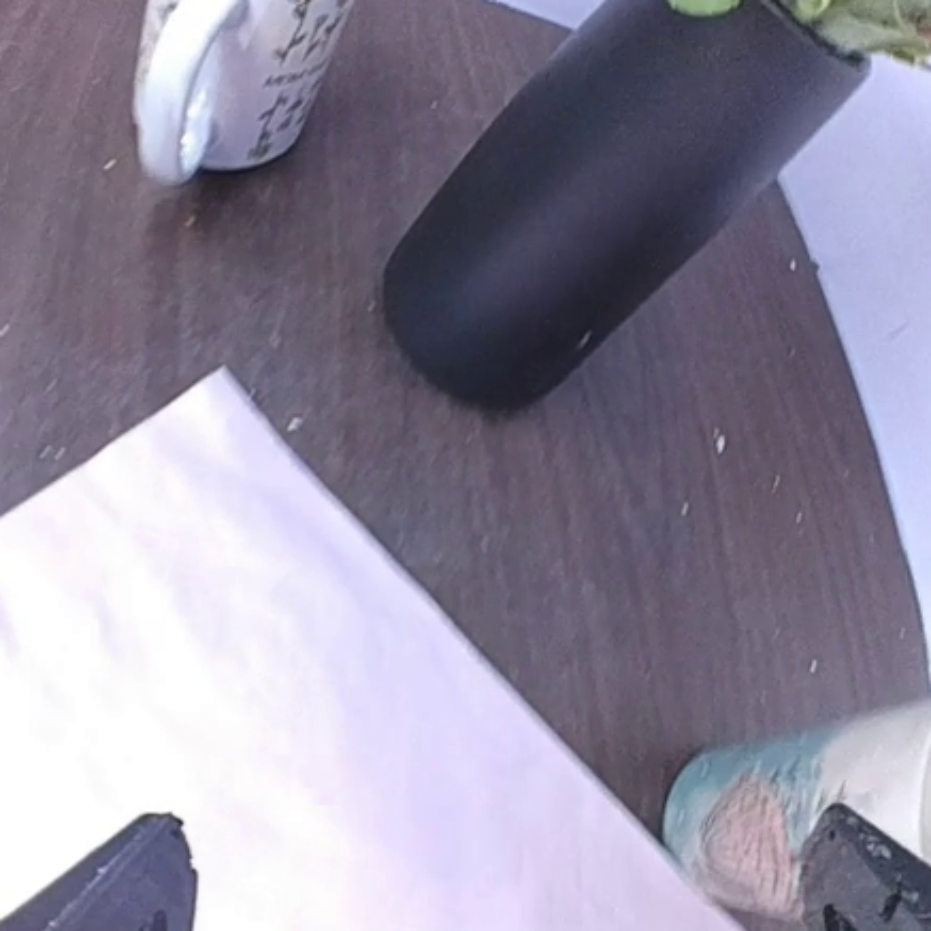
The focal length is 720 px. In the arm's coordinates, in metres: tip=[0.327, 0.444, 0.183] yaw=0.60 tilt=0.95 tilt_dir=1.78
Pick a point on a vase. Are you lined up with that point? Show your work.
Vase: pixel (665, 118)
Where the gripper would land, going straight down: (274, 816)
Offset right in the image ≈ 0.057 m
Offset up in the image ≈ 0.185 m
Image right, in the arm's axes = (cos(yaw), sin(yaw)) = (cos(0.60), sin(0.60)) = (0.825, 0.565)
Image up, in the arm's axes = (-sin(yaw), cos(yaw)) = (-0.565, 0.825)
Move = offset right * image right + offset up * image up = 0.057 * (0.825, 0.565) + 0.185 * (-0.565, 0.825) = (-0.057, 0.185) m
Target = tip + move = (0.327, 0.444) + (-0.057, 0.185) = (0.270, 0.629) m
Length of the move = sqrt((-0.057)^2 + 0.185^2) = 0.194 m
Lined up (within 0.02 m)? 0.194 >= 0.02, so no
